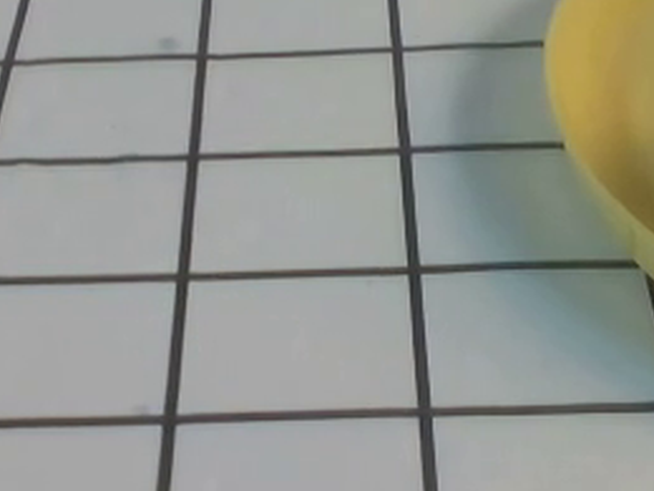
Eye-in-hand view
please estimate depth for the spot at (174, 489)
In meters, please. 0.268 meters
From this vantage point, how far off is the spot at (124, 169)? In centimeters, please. 33.7 centimeters
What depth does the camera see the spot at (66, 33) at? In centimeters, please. 37.9 centimeters
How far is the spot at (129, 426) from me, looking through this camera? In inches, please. 11.0 inches
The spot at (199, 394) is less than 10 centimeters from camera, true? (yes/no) no
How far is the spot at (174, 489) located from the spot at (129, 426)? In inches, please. 0.7 inches
